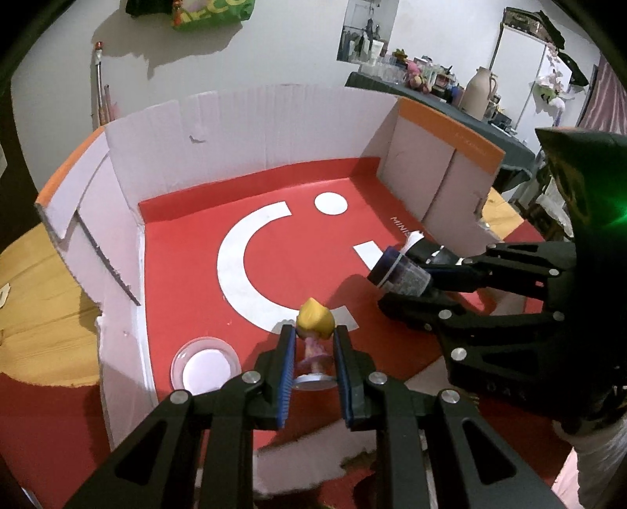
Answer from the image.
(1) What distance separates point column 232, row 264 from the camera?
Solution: 6.2 inches, roughly.
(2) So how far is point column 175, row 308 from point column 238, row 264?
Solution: 2.1 inches
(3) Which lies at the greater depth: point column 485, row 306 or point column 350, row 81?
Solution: Point column 350, row 81.
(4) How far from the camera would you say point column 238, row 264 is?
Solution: The depth is 6.2 inches.
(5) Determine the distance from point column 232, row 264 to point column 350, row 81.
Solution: Around 46.3 inches.
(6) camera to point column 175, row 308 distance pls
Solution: That's 5.2 inches.
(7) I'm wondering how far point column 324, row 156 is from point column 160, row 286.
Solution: Somewhere around 6.9 inches.
